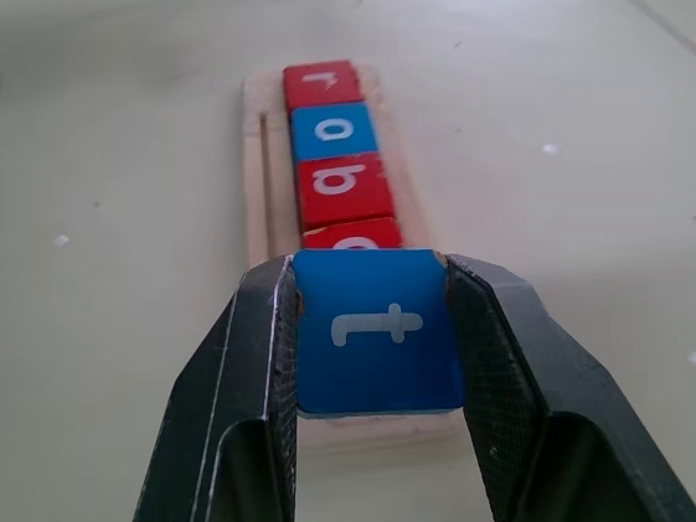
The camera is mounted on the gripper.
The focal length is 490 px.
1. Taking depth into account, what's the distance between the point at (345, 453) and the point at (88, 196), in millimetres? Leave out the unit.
137
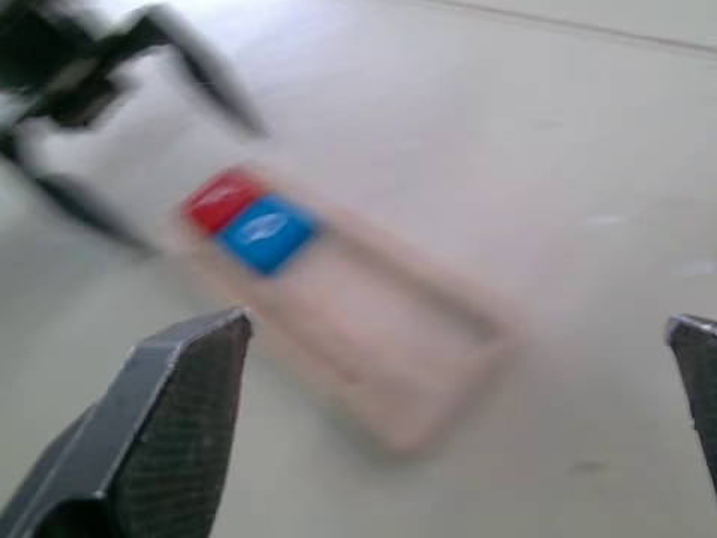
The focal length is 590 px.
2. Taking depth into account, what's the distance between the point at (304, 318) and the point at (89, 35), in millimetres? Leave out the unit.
154
